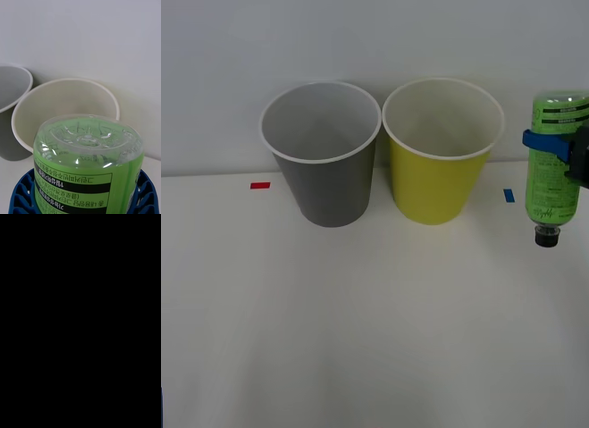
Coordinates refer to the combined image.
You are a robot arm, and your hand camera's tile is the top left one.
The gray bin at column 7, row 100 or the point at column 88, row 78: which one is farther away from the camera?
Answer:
gray bin at column 7, row 100
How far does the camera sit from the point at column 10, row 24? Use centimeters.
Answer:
34.9
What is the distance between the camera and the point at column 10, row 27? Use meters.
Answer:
0.355
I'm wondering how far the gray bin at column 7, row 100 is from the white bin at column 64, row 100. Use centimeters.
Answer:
21.3
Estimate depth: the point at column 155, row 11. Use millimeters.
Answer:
226
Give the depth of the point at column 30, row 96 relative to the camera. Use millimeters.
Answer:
346
